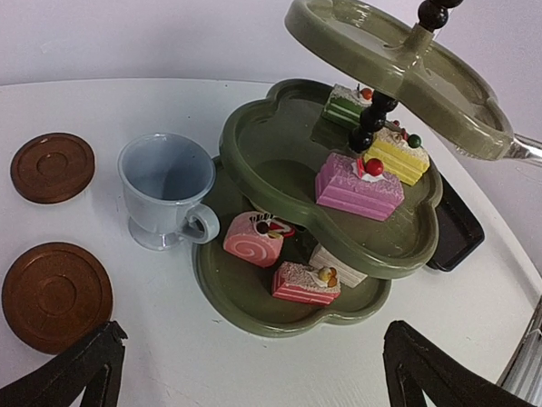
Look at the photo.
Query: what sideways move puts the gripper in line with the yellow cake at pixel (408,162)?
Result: Right 149 mm.
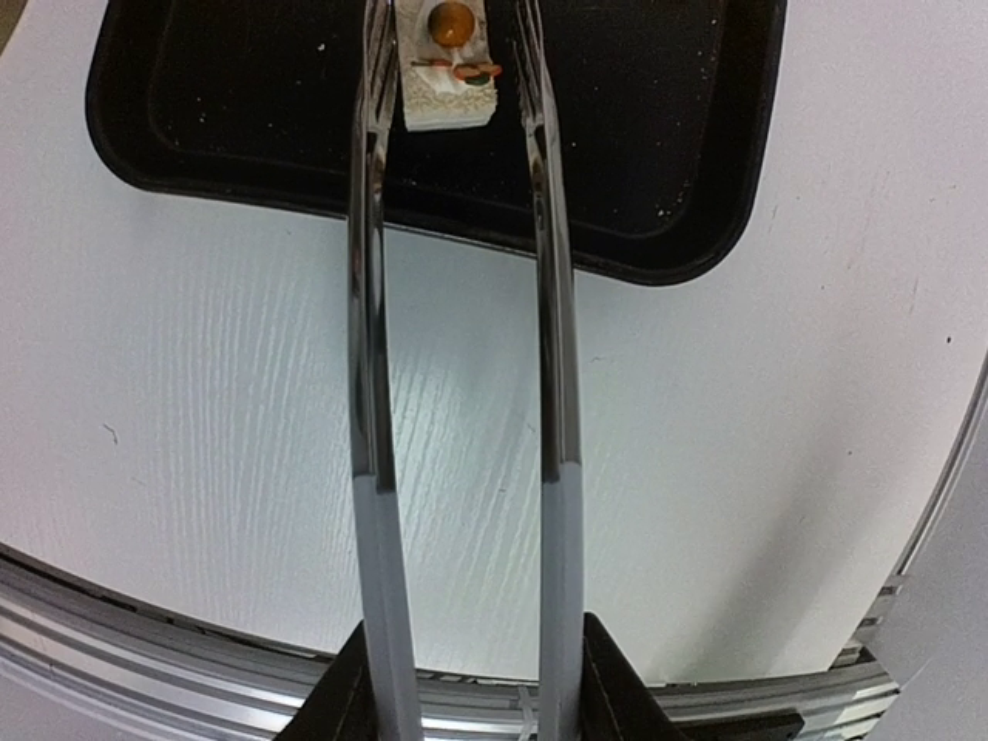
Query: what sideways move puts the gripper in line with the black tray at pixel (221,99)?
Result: Left 94 mm.
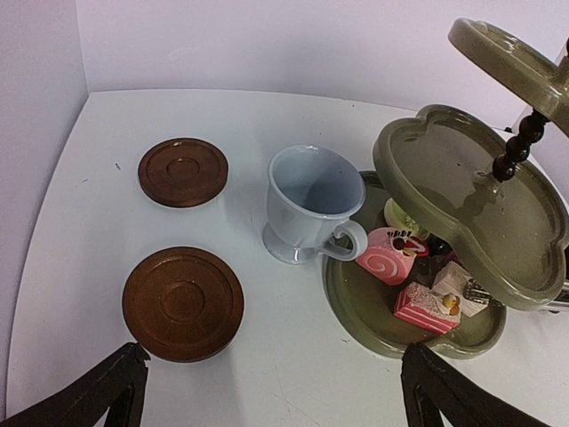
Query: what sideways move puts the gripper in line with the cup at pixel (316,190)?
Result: Right 41 mm.
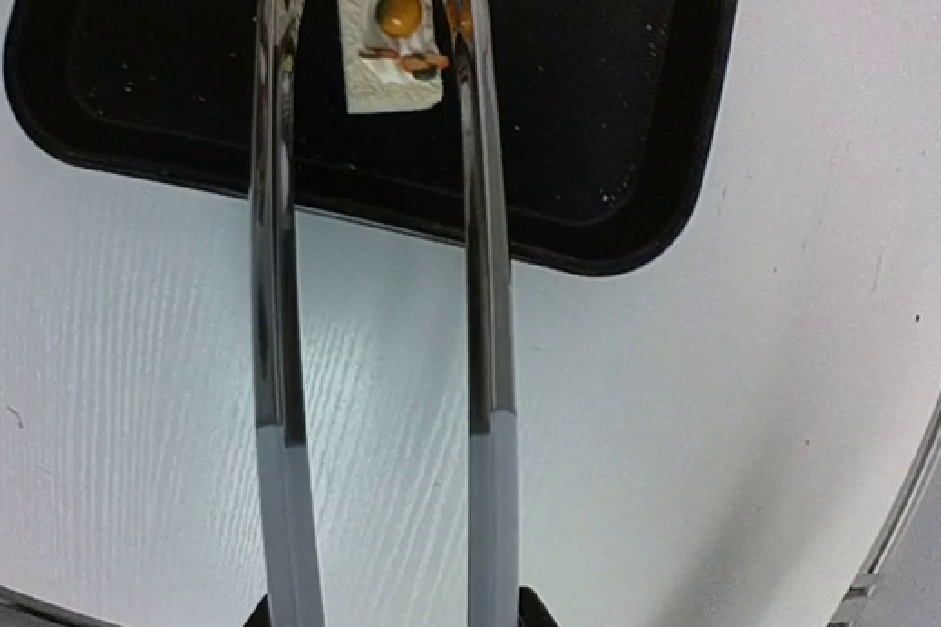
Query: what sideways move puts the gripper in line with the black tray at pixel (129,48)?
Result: Left 94 mm.
